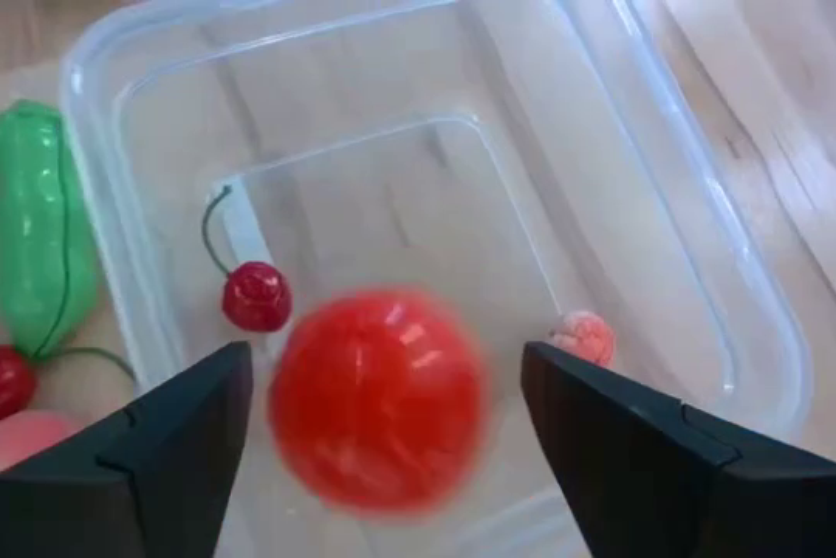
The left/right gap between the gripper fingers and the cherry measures 45 mm to the left.
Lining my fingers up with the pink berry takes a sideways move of 79 mm to the right.
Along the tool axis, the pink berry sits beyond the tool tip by 83 mm.
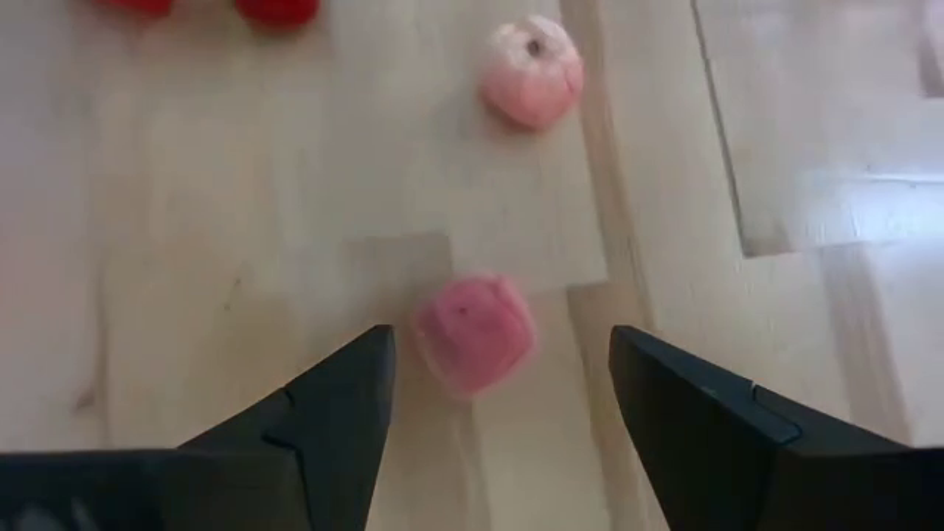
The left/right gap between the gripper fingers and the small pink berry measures 10 mm to the left.
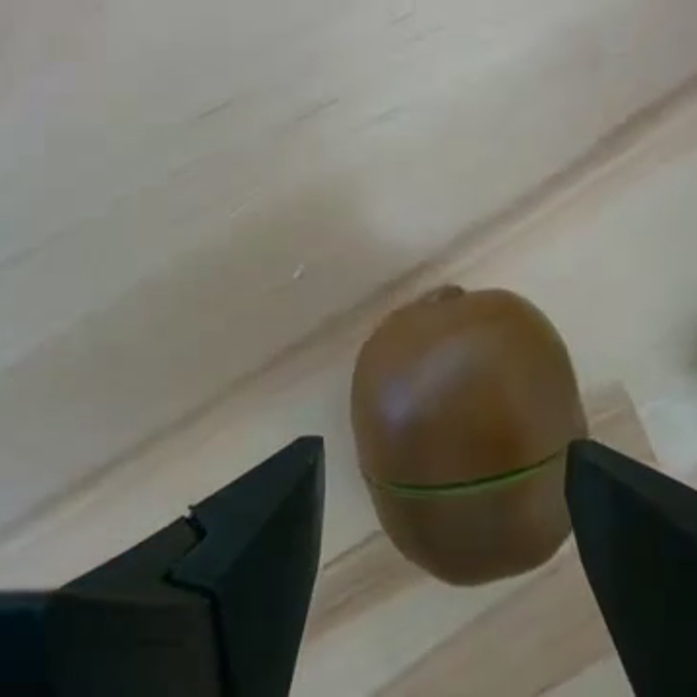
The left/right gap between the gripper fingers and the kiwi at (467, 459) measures 6 mm to the right.
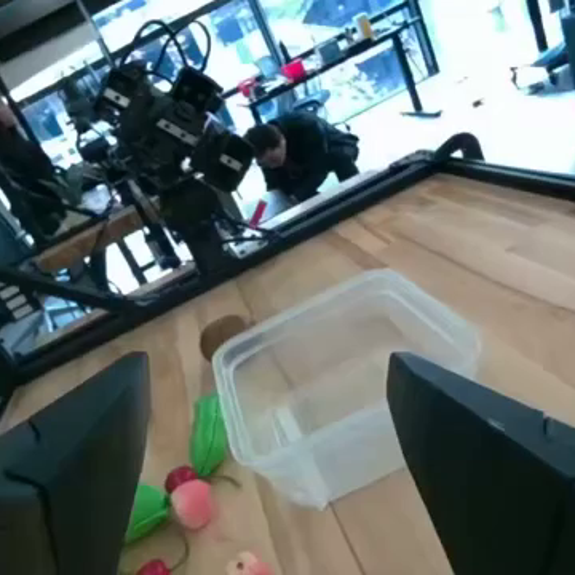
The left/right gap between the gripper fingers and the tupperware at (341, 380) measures 79 mm to the right.
